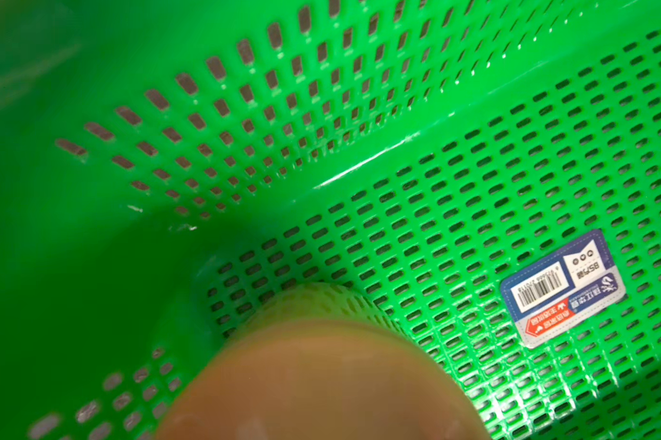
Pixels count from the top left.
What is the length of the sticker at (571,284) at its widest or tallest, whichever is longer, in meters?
It measures roughly 0.056m.
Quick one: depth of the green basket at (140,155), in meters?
0.086m or so.
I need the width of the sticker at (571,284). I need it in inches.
About 1.4in.
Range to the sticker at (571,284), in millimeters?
The sticker at (571,284) sits about 157mm away.
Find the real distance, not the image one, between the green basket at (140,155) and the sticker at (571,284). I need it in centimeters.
It's about 18.7cm.
